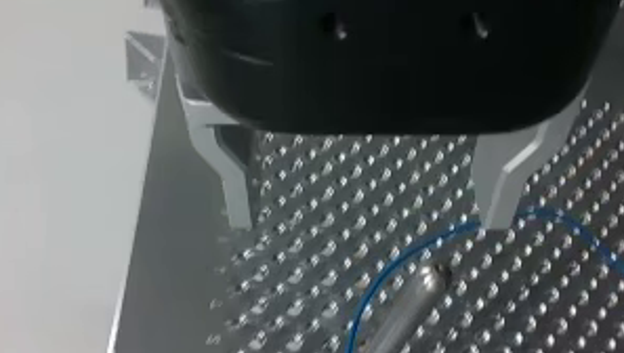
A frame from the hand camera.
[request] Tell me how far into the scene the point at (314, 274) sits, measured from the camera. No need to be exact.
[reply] Estimated at 37 cm.
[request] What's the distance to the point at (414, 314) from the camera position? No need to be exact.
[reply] 21 cm from the camera.
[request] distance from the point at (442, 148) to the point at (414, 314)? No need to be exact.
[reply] Best guess: 25 cm.
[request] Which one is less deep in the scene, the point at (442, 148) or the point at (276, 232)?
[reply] The point at (276, 232) is closest.
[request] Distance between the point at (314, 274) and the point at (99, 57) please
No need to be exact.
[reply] Best guess: 25 cm.
